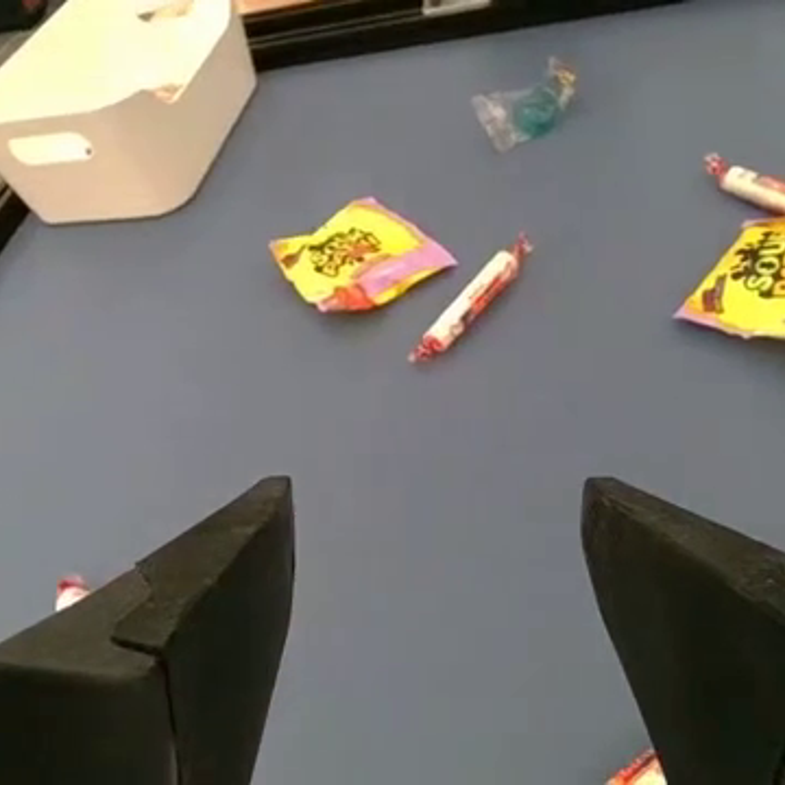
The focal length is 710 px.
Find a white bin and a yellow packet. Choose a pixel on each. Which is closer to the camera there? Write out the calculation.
White bin: at (101, 116), depth ≈ 40.3 cm
Yellow packet: at (354, 264), depth ≈ 36.2 cm
Compare the depths: 36.2 < 40.3
Answer: yellow packet
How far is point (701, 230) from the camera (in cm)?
33.6
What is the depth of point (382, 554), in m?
0.27
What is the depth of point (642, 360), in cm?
29.6
